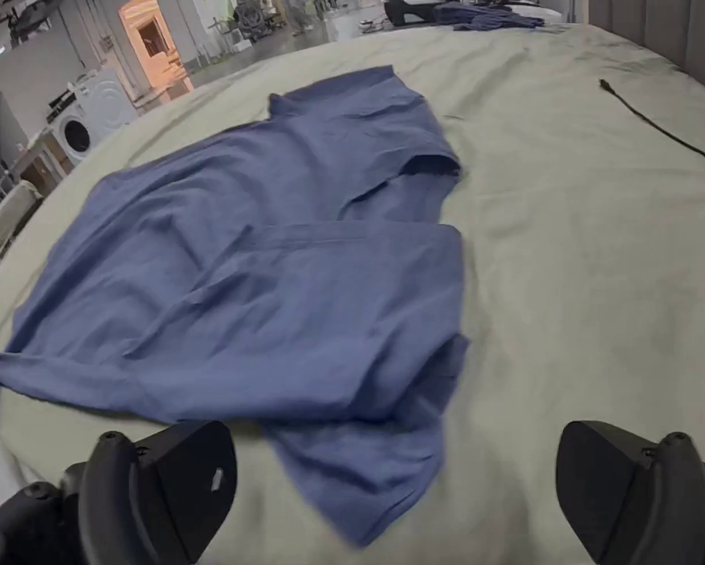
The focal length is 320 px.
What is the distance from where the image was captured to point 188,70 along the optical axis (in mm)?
5442

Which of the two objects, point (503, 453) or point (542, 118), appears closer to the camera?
point (503, 453)

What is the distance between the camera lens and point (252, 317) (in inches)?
7.84

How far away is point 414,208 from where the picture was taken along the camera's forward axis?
0.776 ft

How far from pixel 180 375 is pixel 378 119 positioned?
33.1 centimetres

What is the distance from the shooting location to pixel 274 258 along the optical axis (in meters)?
0.225

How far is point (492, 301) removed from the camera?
173 millimetres

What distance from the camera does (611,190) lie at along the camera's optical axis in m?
0.200

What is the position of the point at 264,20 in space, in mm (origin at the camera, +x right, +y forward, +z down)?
(-1967, 5022, -5209)

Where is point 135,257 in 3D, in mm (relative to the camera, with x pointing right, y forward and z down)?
(-226, 290, -24)

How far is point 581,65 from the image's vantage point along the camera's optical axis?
0.380 meters

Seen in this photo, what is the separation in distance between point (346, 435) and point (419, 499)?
47 millimetres

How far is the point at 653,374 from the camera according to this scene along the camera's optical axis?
0.116 metres

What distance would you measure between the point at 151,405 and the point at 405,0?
4.205 m

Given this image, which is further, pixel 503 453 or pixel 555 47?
pixel 555 47

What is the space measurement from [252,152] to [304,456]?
34.1 centimetres

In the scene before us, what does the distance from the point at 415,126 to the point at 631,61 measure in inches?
21.46

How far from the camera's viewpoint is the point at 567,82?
1.115 feet

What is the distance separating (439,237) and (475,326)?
2.48 inches

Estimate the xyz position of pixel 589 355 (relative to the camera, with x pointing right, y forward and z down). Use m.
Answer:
(0.123, 0.137, 0.039)

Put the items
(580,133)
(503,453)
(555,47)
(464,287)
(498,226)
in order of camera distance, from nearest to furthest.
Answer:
(503,453) < (464,287) < (498,226) < (580,133) < (555,47)

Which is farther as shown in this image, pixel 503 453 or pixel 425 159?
pixel 425 159

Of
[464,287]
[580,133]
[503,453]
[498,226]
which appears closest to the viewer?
[503,453]
